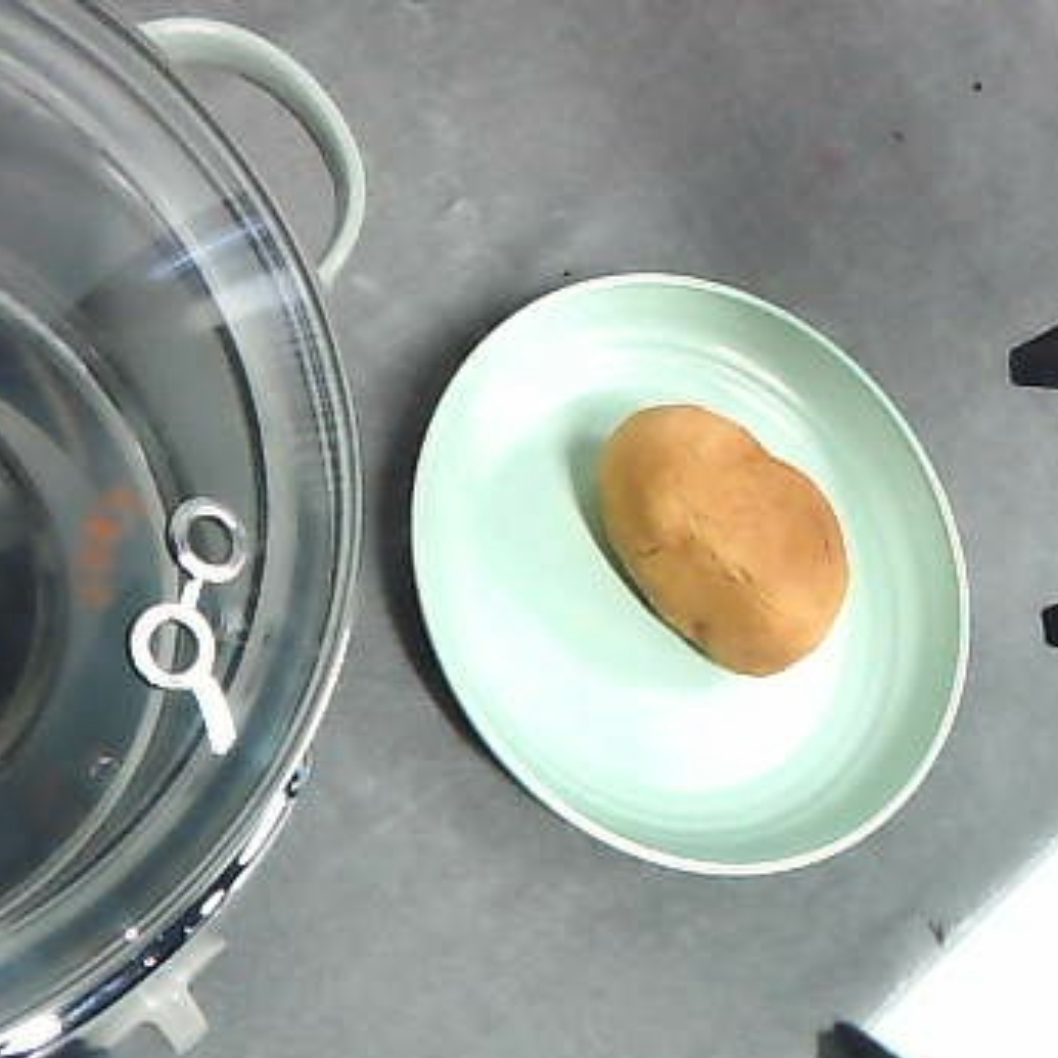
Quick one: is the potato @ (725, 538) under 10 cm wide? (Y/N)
Y
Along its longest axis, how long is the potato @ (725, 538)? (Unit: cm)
About 9.5 cm, I think.
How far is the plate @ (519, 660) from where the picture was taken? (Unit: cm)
I'd say 44.6 cm.
